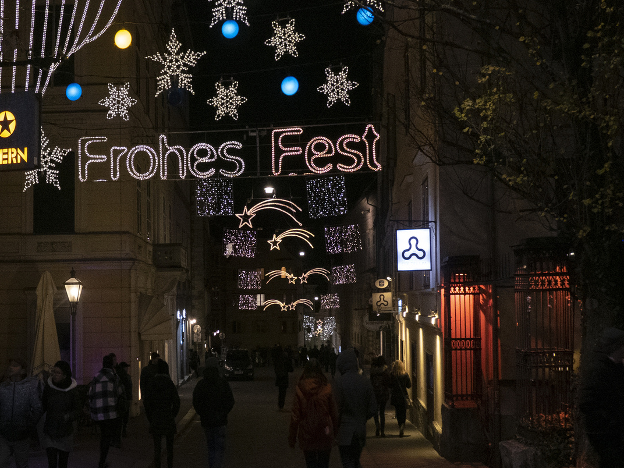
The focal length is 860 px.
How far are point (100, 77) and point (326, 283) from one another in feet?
157

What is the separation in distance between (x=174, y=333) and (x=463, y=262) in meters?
16.6

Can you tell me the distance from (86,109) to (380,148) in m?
10.6

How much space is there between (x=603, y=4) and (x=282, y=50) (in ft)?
28.5

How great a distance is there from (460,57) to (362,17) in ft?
6.32

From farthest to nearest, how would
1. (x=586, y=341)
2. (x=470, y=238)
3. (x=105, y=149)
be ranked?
1. (x=105, y=149)
2. (x=470, y=238)
3. (x=586, y=341)

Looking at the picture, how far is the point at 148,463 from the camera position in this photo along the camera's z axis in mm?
14659

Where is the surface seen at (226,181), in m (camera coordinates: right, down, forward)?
(-2.45, -1.48, 24.33)

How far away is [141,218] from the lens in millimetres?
26532

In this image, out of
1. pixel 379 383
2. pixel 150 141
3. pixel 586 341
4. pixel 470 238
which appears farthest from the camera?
pixel 150 141

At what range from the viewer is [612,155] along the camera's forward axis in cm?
1042

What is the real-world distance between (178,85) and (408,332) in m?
9.16

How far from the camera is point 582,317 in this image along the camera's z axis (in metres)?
11.0

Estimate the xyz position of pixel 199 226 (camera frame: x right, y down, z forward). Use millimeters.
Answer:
(-7270, -509, 55322)

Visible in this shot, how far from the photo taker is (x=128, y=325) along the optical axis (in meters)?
24.2

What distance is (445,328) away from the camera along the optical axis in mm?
15288

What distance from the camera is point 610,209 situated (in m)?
10.2

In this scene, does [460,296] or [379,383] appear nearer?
[460,296]

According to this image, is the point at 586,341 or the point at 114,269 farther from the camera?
the point at 114,269

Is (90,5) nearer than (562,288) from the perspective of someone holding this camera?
No

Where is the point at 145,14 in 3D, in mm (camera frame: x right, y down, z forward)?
(-5375, -7062, 27482)

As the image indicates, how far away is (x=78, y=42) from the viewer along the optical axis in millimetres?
23373

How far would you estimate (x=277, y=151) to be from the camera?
794 inches
